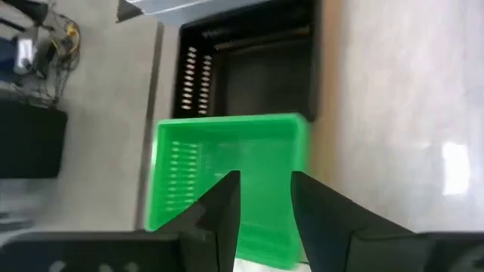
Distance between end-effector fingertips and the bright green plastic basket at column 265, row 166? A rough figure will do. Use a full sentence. The distance from the fingertips to the bright green plastic basket at column 265, row 166 is 19 cm.
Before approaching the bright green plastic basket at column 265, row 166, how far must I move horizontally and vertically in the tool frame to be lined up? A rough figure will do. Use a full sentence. Aligning the claw with the bright green plastic basket at column 265, row 166 in the tool frame takes 1 cm to the right and 8 cm down.
